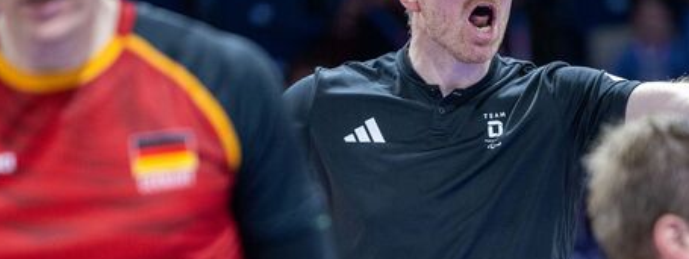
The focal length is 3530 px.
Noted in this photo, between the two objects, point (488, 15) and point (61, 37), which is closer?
point (61, 37)

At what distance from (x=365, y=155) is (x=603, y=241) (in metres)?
2.94

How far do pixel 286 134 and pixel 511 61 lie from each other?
4299mm

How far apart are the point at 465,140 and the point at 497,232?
380 millimetres

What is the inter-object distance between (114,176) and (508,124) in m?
3.96

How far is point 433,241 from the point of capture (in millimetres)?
8629

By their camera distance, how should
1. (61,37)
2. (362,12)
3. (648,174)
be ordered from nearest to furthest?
(61,37) → (648,174) → (362,12)

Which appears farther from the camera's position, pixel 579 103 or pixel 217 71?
pixel 579 103

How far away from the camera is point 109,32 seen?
5110 millimetres

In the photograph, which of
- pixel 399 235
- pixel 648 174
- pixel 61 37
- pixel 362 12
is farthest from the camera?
pixel 362 12

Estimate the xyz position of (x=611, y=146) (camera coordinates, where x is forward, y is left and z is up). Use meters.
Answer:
(6.12, -0.46, -0.03)

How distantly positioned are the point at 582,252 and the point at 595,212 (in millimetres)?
10890

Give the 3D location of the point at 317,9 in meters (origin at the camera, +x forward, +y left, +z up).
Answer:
(22.04, 0.17, 0.75)

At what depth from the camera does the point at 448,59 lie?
9.18 metres

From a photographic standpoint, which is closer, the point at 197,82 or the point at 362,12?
the point at 197,82

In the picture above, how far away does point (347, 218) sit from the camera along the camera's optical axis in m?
8.88

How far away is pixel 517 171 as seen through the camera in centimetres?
870

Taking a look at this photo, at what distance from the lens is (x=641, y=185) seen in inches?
233

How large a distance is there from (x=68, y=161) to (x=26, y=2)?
25 centimetres

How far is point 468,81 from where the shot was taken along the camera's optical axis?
9.14 meters

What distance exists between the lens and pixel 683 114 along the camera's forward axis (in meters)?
8.27

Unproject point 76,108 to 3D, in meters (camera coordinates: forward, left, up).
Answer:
(5.00, 0.38, 0.03)

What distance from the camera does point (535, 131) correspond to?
8769 mm
